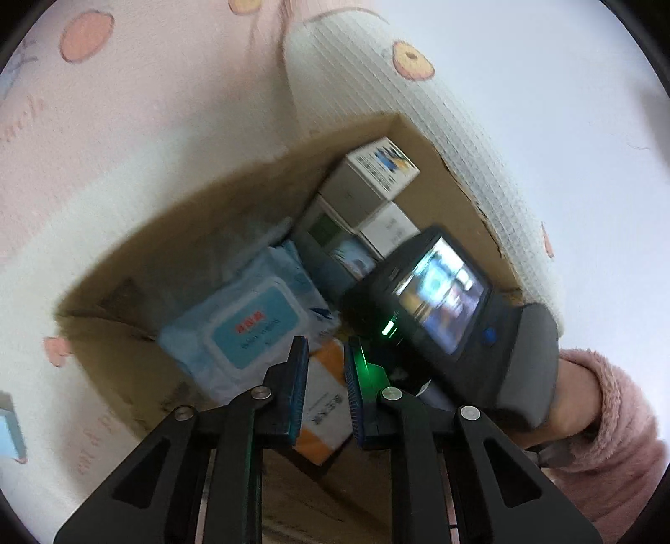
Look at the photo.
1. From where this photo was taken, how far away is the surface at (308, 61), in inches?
Roughly 8.6 inches from the viewpoint.
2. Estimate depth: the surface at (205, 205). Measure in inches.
Estimated at 4.2 inches.
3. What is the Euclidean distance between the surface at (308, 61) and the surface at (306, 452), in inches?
Estimated: 16.5 inches.
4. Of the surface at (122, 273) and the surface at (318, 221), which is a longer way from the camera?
The surface at (318, 221) is further away.
